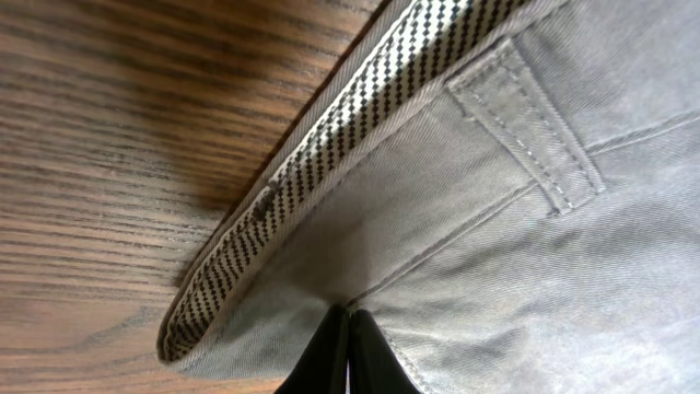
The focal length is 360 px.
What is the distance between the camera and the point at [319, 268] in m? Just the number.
0.084
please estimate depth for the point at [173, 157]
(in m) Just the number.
0.068
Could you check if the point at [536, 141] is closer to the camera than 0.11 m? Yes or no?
Yes
